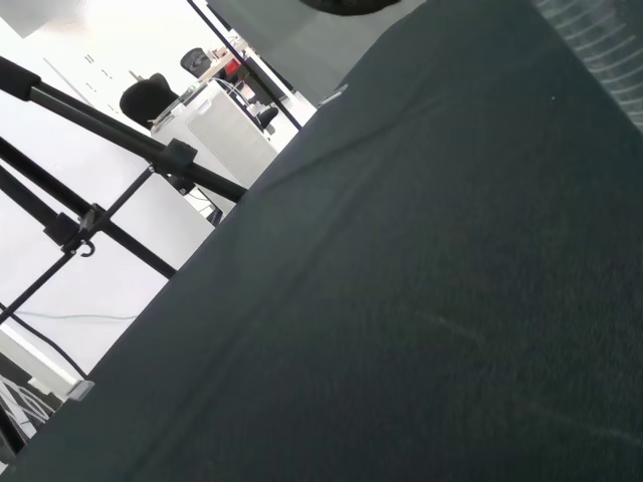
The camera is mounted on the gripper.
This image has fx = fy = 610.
Tell me the distance from the viewpoint to point (83, 280).
Answer:
88.9 in
I'm checking: point (452, 377) further than 4 in from the camera?
Answer:
yep
From where this photo was taken, how far away is point (624, 177)?
Answer:
9.2 in
